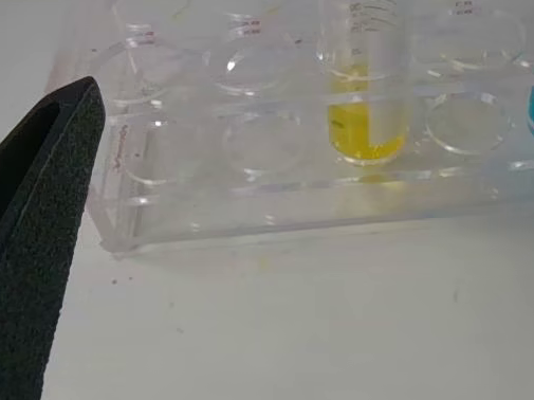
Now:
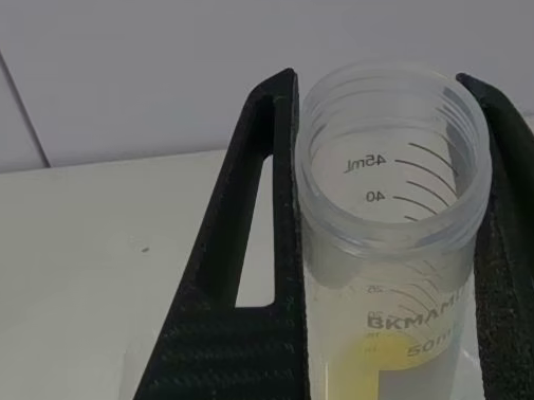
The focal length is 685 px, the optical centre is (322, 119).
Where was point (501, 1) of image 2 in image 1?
out of view
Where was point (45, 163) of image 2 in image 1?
out of view
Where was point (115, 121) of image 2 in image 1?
out of view
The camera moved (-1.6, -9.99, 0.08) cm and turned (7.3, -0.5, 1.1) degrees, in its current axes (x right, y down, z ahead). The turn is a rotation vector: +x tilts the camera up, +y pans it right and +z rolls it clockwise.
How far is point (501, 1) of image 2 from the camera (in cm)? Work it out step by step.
In image 1: out of view, so can't triangulate
Depth ~ 40.4 cm
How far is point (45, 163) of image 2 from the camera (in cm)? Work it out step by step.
In image 1: out of view, so can't triangulate
Depth ~ 45.3 cm
